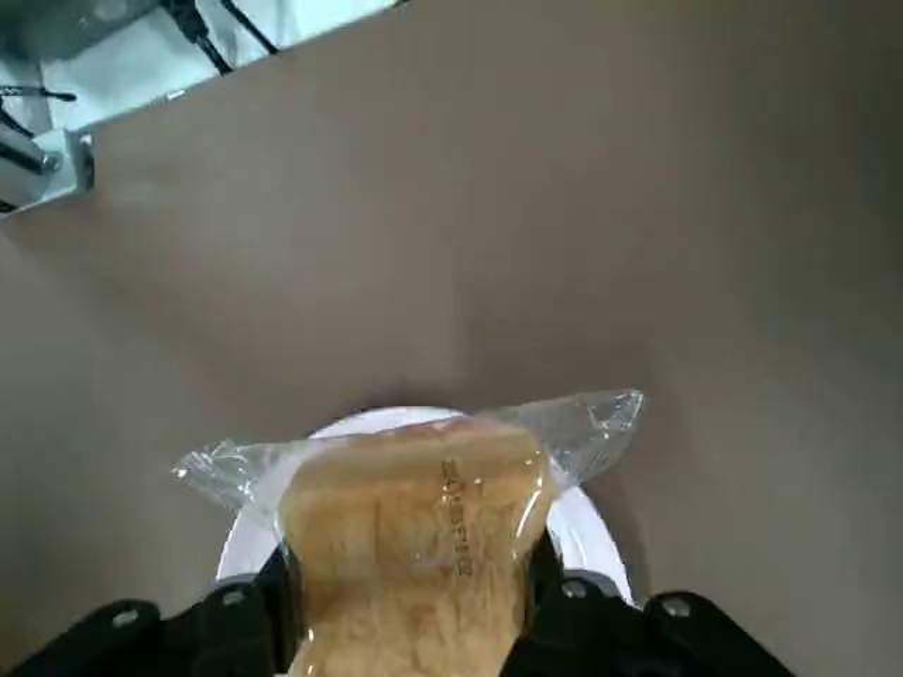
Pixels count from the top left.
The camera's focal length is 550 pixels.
In this image, is the white plate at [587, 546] less than 4.5 cm from the tips of the fingers? Answer yes or no.
no

